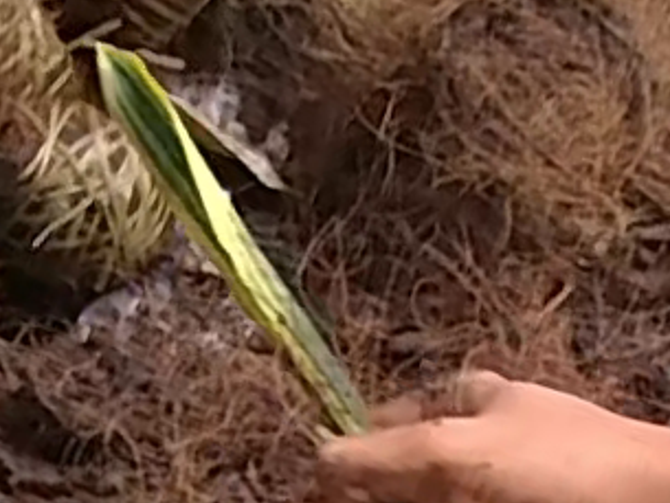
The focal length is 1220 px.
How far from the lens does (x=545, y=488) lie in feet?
1.064

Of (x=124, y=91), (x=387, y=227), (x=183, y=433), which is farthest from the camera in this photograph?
(x=387, y=227)

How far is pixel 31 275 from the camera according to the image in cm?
68.2

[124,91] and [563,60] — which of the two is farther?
[563,60]

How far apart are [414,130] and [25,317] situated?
0.233m

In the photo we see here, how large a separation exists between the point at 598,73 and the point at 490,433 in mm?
415

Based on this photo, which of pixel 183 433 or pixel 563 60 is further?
pixel 563 60

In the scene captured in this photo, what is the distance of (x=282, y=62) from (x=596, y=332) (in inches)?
9.93

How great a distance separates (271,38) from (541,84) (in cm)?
17.8

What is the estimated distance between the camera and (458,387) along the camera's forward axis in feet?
1.238

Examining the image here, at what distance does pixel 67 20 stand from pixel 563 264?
0.317m

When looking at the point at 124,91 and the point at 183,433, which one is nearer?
the point at 124,91

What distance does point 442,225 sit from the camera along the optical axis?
66.3 centimetres

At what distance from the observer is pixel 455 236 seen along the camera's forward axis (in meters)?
0.661

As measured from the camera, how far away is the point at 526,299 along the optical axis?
0.662m

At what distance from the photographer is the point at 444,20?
665 millimetres

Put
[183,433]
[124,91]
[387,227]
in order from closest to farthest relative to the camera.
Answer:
[124,91] < [183,433] < [387,227]

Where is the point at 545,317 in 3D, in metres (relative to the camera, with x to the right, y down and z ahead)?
(0.115, 0.036, 0.663)

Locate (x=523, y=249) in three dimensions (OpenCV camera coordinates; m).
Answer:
(0.105, -0.001, 0.674)

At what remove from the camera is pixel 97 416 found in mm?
590

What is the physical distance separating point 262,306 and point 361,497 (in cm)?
8.2

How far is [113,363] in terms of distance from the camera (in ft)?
2.098

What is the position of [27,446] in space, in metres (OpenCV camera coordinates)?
(-0.148, 0.094, 0.607)
